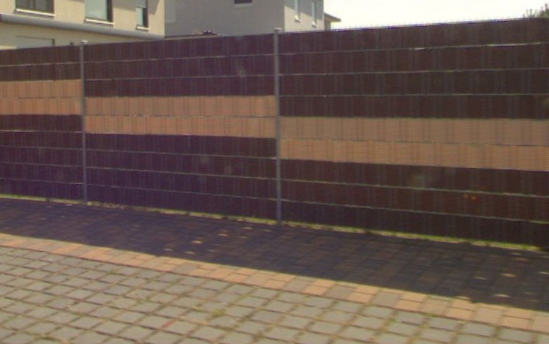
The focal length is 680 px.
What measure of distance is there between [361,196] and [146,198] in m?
2.49

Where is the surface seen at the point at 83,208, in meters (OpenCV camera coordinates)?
(-2.20, 0.42, 7.76)

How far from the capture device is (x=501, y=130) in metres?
6.02

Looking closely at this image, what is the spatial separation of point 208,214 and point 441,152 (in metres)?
2.46

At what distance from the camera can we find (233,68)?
6.99 meters

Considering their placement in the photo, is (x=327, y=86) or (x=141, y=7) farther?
(x=141, y=7)

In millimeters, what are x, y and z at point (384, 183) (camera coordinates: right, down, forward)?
(987, 88, 6496)

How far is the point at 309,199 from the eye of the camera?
681 cm

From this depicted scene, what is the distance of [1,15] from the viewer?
49.2ft

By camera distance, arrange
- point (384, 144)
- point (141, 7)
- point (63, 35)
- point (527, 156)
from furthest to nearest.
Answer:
point (141, 7), point (63, 35), point (384, 144), point (527, 156)

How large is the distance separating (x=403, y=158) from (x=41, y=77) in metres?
4.48

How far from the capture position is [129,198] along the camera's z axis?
7.72 meters

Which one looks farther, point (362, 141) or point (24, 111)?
point (24, 111)

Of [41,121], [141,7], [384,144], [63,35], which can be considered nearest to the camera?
[384,144]

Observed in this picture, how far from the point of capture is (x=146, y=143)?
7601 mm

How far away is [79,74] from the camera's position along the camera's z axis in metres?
7.85

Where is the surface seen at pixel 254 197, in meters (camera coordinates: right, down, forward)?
(-0.22, 0.24, 7.05)

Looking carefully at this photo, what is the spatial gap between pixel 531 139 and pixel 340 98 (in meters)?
1.65

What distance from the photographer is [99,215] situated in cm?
742

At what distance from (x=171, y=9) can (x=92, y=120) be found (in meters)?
25.4

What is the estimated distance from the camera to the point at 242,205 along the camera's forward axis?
280 inches

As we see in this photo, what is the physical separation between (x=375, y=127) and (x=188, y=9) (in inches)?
1053

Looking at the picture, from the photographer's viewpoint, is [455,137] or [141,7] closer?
[455,137]
